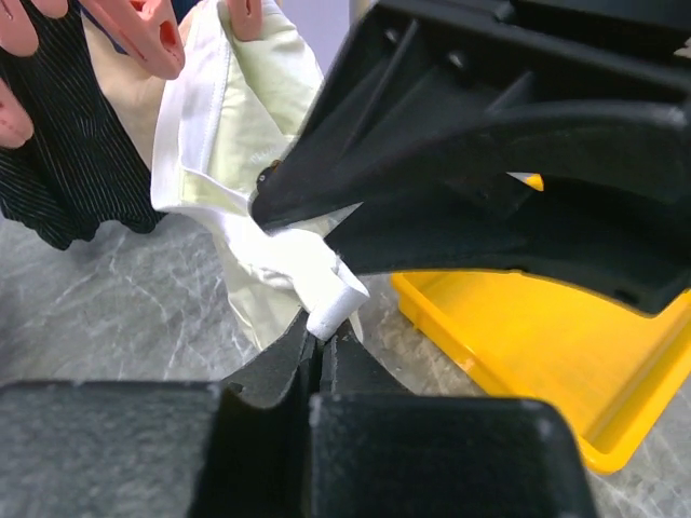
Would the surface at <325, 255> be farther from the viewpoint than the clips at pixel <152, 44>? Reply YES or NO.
NO.
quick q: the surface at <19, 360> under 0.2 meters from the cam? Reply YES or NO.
NO.
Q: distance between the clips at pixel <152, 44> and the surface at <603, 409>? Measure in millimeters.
461 millimeters.
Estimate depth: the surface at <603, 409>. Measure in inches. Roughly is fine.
16 inches.
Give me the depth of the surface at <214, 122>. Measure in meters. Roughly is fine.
0.17 meters.
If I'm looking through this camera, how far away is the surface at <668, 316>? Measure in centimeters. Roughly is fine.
47 centimeters.
